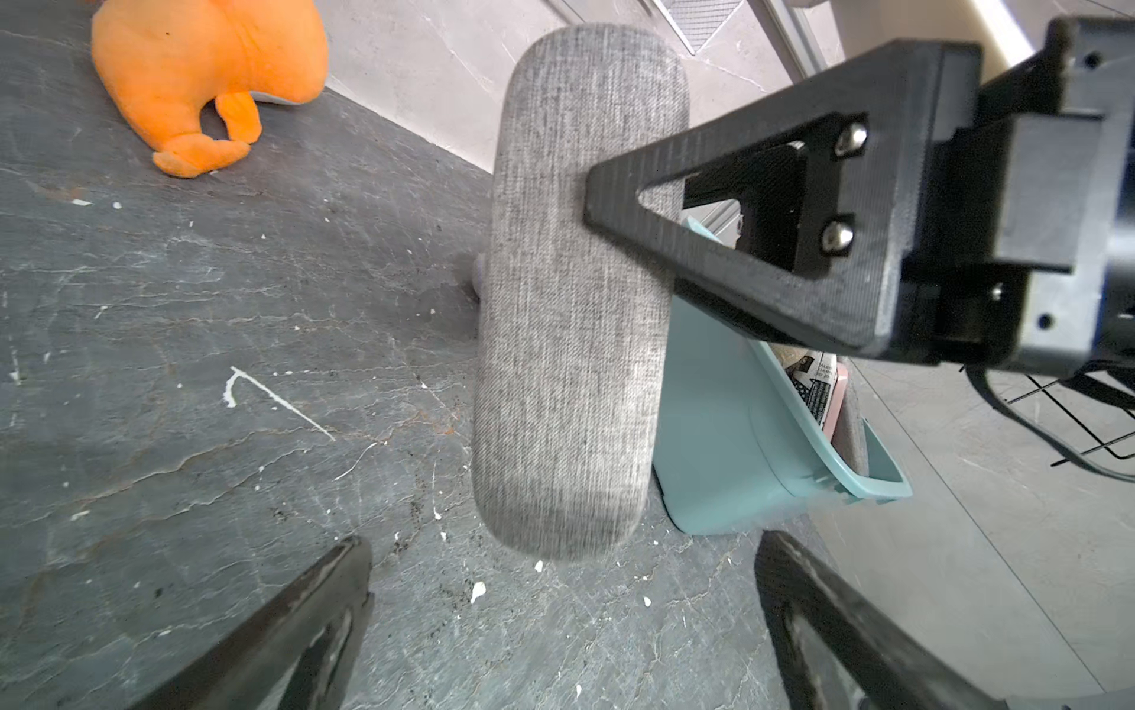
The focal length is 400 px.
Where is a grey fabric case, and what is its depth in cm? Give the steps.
Location: (567, 308)
Opposite edges: (474, 281), (670, 301)
Span in pixels = √((670 - 474)² + (301 - 281)²) = 197 px
True span ≈ 6.0 cm
Distance = focal length · true span / span in pixels = 400 · 6.0 / 197 = 12.2 cm
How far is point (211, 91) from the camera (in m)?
0.31
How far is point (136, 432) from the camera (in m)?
0.19
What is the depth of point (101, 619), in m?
0.16
